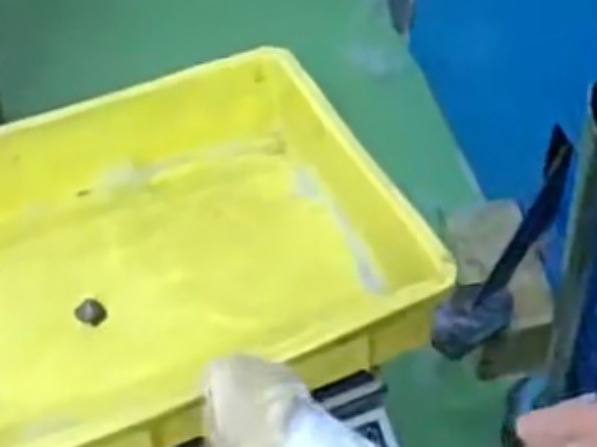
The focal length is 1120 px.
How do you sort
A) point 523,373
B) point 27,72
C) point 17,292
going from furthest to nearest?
point 27,72, point 523,373, point 17,292

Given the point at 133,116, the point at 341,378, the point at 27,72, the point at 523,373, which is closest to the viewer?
the point at 341,378

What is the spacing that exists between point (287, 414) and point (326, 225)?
1.094 ft

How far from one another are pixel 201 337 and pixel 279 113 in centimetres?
17.6

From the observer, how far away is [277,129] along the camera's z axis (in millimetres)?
743

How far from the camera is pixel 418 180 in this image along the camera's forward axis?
1.395 meters

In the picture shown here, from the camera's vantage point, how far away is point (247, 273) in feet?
2.195

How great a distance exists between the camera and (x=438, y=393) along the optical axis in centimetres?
115.4

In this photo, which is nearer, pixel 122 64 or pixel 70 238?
pixel 70 238

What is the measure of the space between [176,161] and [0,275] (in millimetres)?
143

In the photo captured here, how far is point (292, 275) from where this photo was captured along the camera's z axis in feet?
2.190

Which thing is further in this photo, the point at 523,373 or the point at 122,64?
the point at 122,64

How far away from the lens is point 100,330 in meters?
0.641

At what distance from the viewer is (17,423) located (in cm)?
59.9

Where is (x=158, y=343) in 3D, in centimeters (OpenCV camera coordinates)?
(-8.1, 6.9, 63.9)

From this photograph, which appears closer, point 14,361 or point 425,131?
point 14,361

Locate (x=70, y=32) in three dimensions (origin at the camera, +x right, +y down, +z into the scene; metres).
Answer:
(-0.312, -0.260, 1.530)

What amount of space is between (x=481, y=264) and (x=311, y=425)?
0.894 metres

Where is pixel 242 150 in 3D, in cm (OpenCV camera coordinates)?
(-3.8, -4.9, 74.8)

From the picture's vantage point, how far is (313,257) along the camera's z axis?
2.216 feet

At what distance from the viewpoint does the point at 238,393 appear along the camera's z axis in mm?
361

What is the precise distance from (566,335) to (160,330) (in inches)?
20.41

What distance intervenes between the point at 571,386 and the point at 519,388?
0.120 m
